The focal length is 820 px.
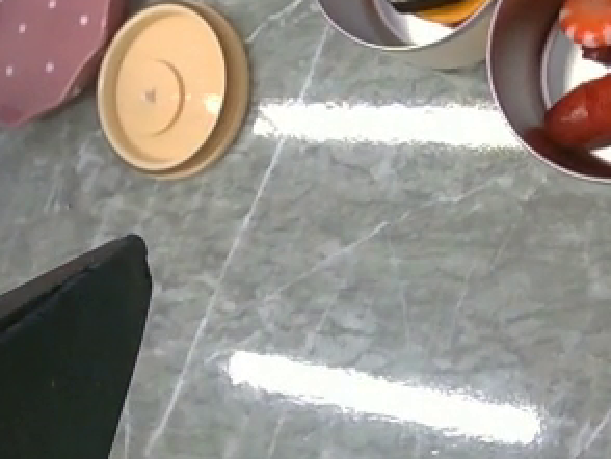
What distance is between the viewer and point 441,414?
0.44m

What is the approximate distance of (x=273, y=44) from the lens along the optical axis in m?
0.49

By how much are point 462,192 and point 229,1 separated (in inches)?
7.79

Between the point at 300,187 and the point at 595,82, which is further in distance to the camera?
the point at 300,187

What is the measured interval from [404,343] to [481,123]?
0.414ft

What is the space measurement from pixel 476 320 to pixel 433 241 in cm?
4.8

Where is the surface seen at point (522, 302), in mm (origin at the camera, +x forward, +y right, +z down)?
(411, 111, 37)

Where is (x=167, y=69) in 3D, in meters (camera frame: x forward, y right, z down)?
(0.524, -0.086, -0.101)

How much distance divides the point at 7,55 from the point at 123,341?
1.704 feet

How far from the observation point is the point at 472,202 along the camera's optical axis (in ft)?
1.40

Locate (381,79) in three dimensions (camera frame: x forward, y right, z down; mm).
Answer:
(454, 43, -84)

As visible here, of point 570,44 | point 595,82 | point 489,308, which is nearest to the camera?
point 595,82

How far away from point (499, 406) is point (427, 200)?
113mm

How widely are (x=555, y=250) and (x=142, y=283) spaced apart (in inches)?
11.54

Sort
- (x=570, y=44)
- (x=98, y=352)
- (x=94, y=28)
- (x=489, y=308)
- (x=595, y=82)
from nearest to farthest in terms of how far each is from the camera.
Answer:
1. (x=98, y=352)
2. (x=595, y=82)
3. (x=570, y=44)
4. (x=489, y=308)
5. (x=94, y=28)

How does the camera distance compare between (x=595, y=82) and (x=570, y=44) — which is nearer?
(x=595, y=82)

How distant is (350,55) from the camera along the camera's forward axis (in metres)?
0.47

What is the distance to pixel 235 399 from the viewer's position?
0.51 meters

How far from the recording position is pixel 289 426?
48.9 centimetres

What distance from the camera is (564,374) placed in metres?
0.40

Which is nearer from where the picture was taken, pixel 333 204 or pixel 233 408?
pixel 333 204

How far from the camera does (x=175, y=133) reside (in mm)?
522

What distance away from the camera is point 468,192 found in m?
0.43
